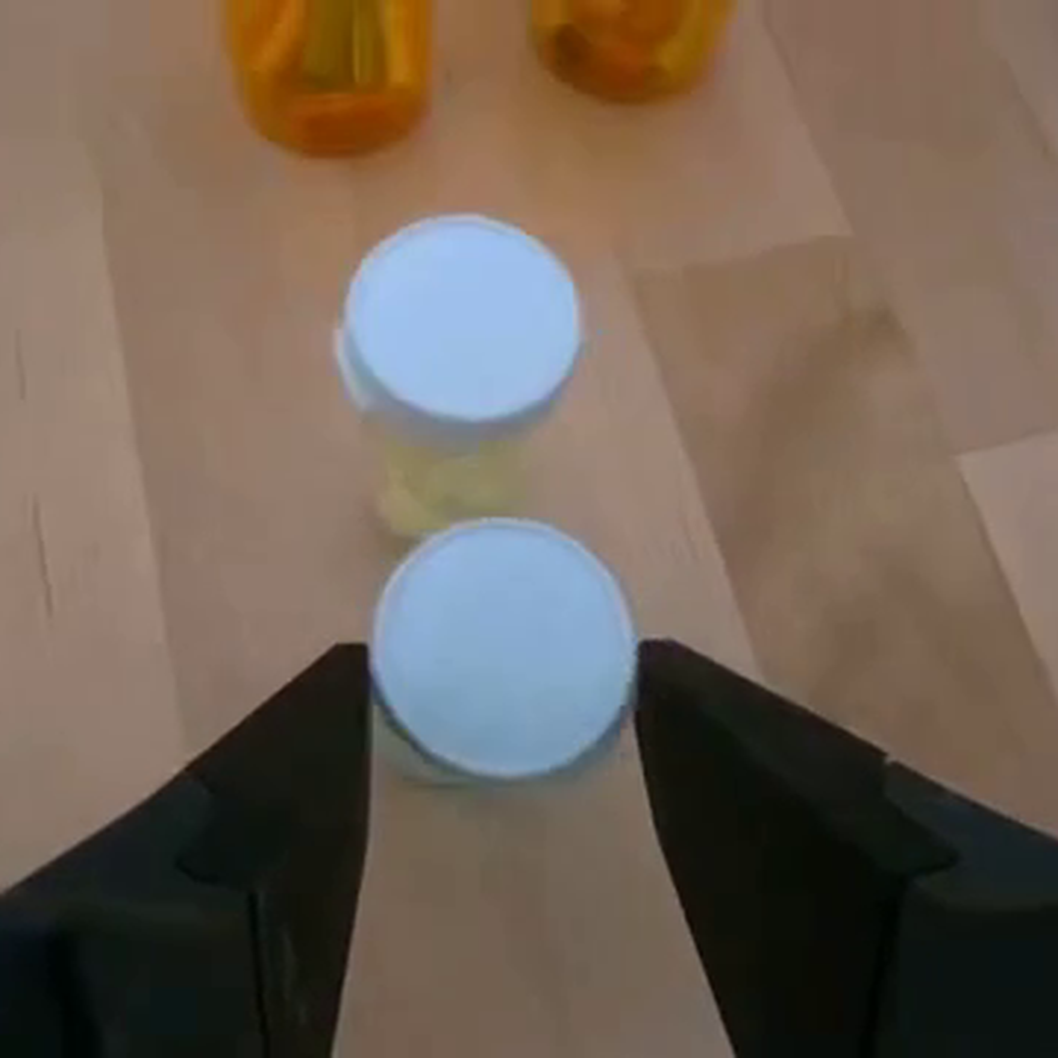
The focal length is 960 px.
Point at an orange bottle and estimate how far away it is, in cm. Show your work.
Position in the image: (330, 57)
Endpoints: (236, 77), (427, 77)
Apparent size = 427 - 236 = 191 px
Real size ≈ 3.5 cm
Distance = focal length * real size / apparent size = 960 * 3.5 / 191 = 17.6 cm
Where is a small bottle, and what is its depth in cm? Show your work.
Position in the image: (630, 48)
Endpoints: (539, 51), (712, 51)
Apparent size = 712 - 539 = 173 px
Real size ≈ 3.3 cm
Distance = focal length * real size / apparent size = 960 * 3.3 / 173 = 18.3 cm
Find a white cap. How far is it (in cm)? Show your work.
Position in the image: (462, 327)
Endpoints: (357, 279), (562, 382)
Apparent size = sqrt((562 - 357)^2 + (382 - 279)^2) = 229 px
Real size ≈ 2.5 cm
Distance = focal length * real size / apparent size = 960 * 2.5 / 229 = 10.5 cm
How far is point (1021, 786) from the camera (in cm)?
14.9
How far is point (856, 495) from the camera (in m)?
0.164
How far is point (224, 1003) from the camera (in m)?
0.050
